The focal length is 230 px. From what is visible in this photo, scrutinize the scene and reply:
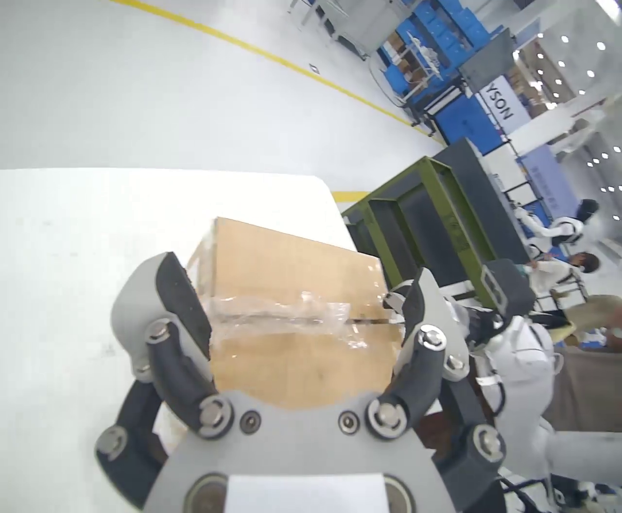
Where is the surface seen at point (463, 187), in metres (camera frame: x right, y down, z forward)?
(0.838, -0.373, 1.176)

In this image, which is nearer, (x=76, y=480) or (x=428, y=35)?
(x=76, y=480)

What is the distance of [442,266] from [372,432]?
4.754 ft

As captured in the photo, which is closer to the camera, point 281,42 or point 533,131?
point 281,42

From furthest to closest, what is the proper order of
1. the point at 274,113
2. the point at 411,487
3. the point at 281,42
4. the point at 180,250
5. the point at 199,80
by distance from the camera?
the point at 281,42 → the point at 274,113 → the point at 199,80 → the point at 180,250 → the point at 411,487

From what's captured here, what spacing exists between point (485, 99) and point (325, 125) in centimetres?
445.4

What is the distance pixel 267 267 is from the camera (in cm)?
28.4

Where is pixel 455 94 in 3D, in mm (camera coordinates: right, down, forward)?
(2885, -3107, 4164)

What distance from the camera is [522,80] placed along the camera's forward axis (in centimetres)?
392.9

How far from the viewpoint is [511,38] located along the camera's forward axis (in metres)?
3.057

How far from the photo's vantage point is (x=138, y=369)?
2.88 inches

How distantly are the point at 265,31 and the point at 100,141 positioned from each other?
85.01 inches

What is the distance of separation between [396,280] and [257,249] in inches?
38.37

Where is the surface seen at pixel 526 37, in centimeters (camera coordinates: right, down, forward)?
(353.9, -350.9, 312.2)

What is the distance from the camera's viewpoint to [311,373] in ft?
0.885

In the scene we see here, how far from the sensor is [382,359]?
1.153ft

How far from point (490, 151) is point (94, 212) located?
5.832 meters

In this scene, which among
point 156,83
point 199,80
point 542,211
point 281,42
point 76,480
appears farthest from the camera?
point 542,211

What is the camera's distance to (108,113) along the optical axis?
3.288 feet

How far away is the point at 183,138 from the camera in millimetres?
1201

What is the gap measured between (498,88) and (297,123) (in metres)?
4.988

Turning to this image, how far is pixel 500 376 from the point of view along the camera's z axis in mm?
318

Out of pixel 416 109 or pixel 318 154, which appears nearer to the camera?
pixel 318 154
